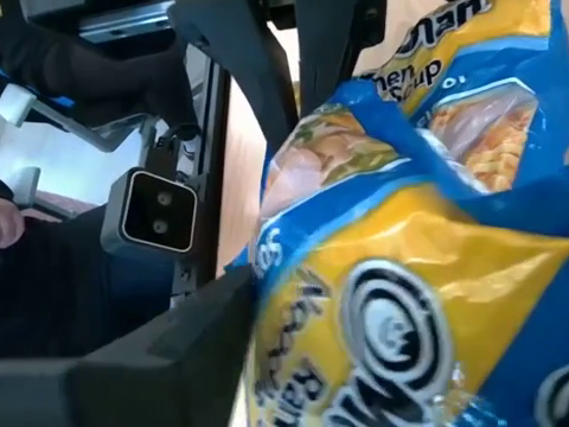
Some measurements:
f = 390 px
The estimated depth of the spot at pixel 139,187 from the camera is 22 cm.
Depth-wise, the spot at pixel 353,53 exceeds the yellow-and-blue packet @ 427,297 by 7 cm.
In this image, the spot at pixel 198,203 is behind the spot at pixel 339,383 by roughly 17 cm.
